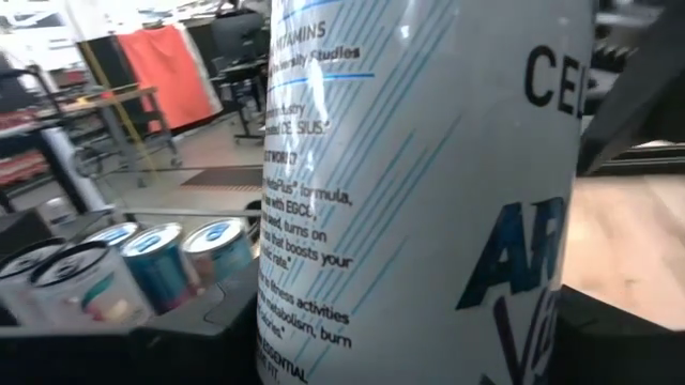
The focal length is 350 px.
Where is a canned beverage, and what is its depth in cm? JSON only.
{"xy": [17, 265], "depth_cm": 27.4}
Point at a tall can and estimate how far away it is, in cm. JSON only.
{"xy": [426, 89], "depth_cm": 5.1}
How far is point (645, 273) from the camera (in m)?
0.392
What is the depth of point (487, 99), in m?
0.051
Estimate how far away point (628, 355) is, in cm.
5.0
